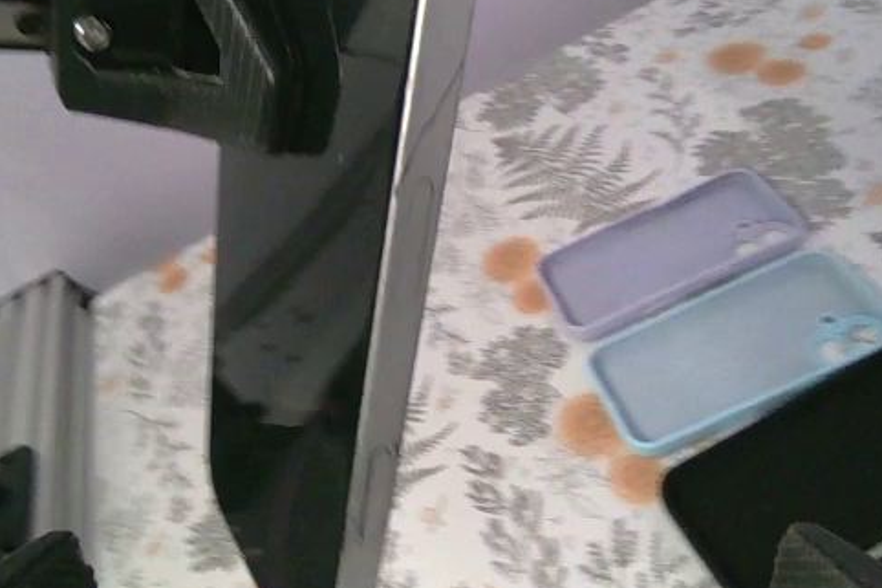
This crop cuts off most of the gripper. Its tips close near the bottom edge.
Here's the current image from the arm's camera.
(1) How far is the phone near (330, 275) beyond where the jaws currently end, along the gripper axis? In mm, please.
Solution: about 34 mm
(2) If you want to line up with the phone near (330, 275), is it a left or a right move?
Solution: left
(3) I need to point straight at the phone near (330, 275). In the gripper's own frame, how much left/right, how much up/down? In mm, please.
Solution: left: 17 mm; up: 25 mm
